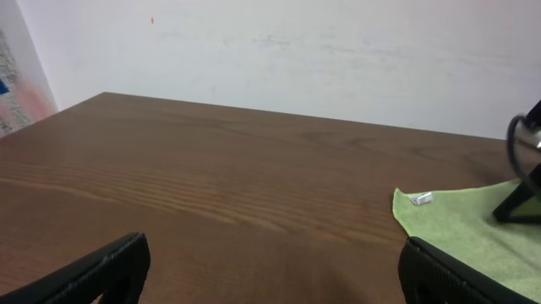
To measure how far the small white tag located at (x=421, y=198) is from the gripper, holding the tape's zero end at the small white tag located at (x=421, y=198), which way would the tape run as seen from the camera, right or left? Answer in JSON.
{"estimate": "left"}
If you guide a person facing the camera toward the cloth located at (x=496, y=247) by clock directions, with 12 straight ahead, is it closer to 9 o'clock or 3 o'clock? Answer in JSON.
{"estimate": "9 o'clock"}
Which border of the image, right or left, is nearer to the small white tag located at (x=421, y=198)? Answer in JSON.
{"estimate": "right"}
